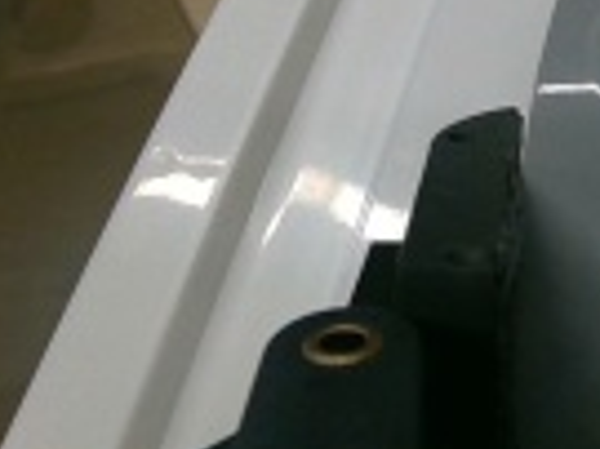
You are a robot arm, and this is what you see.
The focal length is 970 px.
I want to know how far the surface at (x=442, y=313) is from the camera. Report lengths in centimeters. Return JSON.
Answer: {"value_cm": 7.3}
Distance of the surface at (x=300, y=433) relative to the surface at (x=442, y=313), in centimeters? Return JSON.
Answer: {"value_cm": 1.5}
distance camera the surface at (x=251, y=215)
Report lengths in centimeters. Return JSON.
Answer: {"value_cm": 16.6}
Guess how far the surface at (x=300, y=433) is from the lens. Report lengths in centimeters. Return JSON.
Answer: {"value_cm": 6.3}
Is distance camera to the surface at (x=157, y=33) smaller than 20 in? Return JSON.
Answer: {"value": true}
